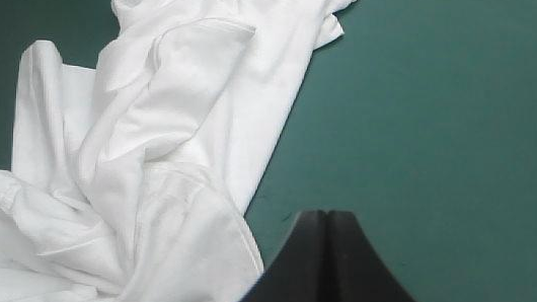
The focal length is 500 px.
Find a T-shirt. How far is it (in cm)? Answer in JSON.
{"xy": [149, 150], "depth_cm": 36.3}
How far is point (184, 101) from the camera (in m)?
0.376
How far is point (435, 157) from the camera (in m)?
0.387
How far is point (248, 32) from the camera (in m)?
0.379
